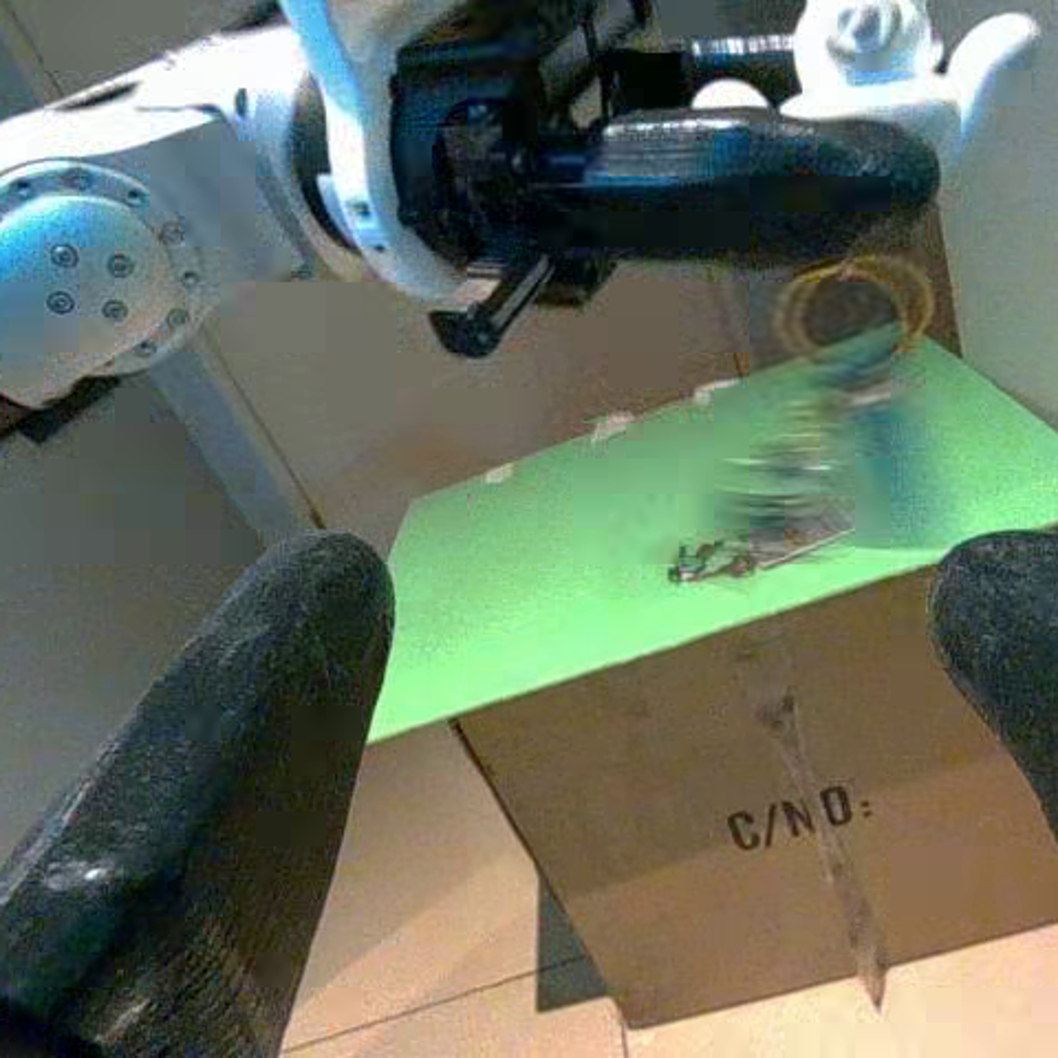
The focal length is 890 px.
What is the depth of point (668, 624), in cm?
68.6
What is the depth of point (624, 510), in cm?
86.9
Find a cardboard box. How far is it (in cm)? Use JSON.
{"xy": [635, 765], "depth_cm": 76.6}
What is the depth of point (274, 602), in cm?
8.3
